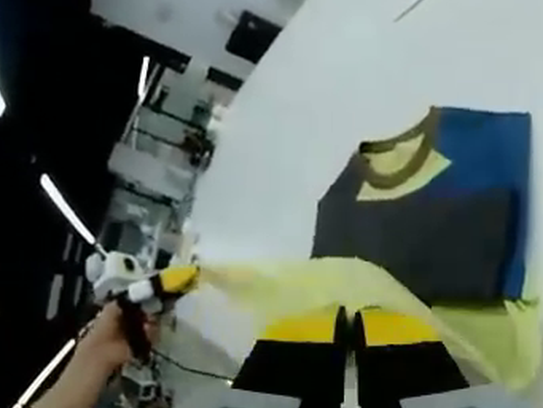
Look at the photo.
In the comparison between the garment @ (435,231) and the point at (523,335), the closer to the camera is the point at (523,335).
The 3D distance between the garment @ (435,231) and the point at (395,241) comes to 5.4 cm.
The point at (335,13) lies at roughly 75.5 cm from the camera.
